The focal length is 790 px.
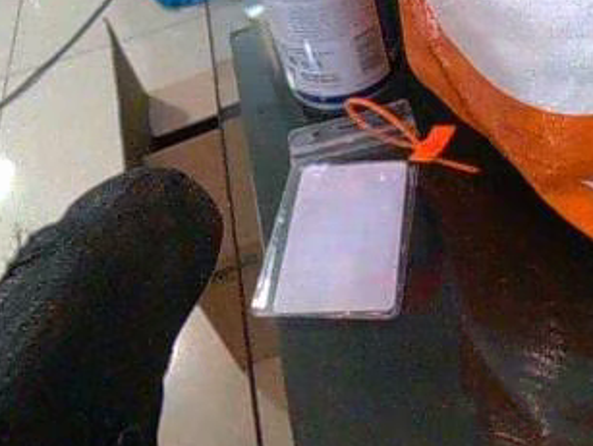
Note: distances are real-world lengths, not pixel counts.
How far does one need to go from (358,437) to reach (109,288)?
243 mm

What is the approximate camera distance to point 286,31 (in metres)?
0.389

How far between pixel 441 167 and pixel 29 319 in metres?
0.314

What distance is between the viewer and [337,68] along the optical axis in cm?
39.6

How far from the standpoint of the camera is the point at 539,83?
9.96 inches

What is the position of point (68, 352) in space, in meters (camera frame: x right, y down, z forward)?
(-0.019, 0.011, 0.071)

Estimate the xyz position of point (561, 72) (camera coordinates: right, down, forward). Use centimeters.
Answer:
(8.6, -4.8, 24.5)

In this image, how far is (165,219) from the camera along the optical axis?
0.092 metres

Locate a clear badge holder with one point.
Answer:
[338, 236]

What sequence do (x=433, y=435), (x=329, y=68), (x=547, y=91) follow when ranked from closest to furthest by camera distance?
(x=547, y=91)
(x=433, y=435)
(x=329, y=68)

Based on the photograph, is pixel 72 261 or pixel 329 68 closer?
pixel 72 261

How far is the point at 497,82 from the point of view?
267mm

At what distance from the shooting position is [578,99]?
249 mm

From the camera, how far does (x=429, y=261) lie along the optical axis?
1.121 ft

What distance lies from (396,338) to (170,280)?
243 mm

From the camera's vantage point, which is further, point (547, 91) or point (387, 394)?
point (387, 394)

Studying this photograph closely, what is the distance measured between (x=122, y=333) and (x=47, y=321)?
0.011 meters

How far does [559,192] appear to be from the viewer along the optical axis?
0.955ft
